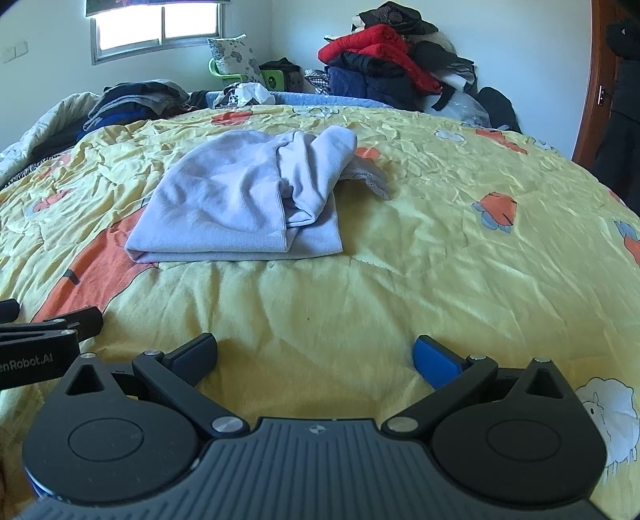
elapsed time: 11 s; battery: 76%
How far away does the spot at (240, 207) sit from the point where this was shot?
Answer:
20.7 cm
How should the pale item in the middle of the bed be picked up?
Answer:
Pinch an edge and lift gently.
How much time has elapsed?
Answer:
The elapsed time is 11 s.
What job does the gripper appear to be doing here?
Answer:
It seems to be folding a piece of clothing laid out on a bed.
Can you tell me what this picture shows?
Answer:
A black gripper faces a partly folded light-coloured garment on a yellow patterned bedspread, with piles of clothes and a window behind it.
